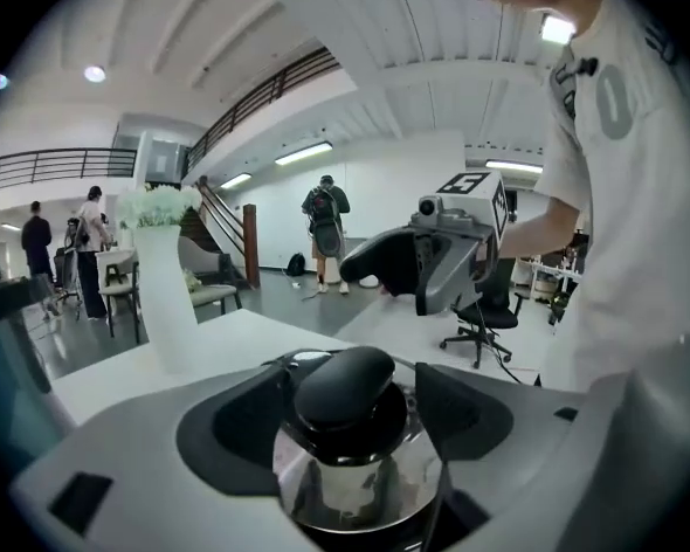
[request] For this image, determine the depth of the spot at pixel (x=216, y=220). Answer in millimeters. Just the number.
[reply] 2990
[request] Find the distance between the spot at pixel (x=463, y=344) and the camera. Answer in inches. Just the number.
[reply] 58
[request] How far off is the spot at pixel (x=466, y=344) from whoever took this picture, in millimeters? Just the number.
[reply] 1463
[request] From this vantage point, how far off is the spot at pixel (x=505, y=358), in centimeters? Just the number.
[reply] 114
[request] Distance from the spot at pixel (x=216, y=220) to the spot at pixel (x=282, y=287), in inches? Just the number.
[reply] 78
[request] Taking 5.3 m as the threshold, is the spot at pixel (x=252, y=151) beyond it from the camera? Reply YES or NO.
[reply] NO
